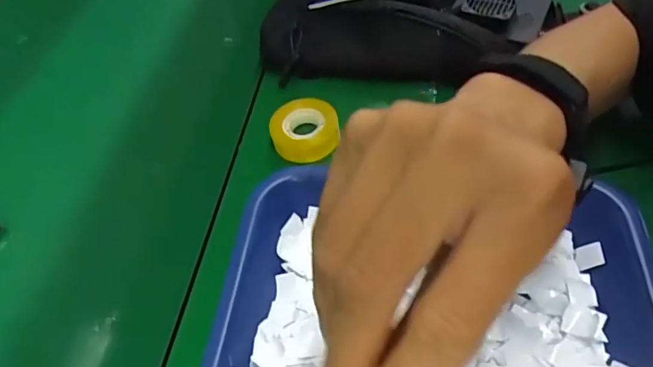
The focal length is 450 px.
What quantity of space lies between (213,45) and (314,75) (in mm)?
320

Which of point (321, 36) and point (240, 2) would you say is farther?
point (240, 2)

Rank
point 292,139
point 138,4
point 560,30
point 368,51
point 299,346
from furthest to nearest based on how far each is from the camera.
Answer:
point 138,4
point 368,51
point 292,139
point 560,30
point 299,346

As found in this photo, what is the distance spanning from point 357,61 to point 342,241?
327 millimetres

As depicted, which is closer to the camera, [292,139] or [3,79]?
[292,139]

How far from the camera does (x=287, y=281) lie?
0.31m

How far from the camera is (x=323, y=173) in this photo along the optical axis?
33.5 cm

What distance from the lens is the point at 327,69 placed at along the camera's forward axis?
1.437ft

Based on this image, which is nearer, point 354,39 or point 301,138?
point 301,138

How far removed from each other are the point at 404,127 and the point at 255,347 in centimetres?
19.4

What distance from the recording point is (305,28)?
43.4 centimetres

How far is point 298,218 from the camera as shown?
13.15 inches

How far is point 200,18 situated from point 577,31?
52.0 cm

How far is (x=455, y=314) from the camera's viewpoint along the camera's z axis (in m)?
0.11

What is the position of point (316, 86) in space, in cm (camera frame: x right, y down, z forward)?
(-1.0, -9.6, 44.8)

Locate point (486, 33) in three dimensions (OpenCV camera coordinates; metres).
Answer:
(0.133, -0.124, 0.377)

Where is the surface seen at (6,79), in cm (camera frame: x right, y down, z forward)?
(-46.2, -15.1, 65.6)

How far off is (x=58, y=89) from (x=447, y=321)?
76.6 cm

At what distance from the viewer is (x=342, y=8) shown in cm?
42.7

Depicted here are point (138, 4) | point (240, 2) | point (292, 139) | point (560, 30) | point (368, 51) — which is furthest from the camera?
point (138, 4)

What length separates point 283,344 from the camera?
271 mm

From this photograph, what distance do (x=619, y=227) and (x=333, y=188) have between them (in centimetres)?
21.9

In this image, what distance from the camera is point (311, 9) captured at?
437 mm
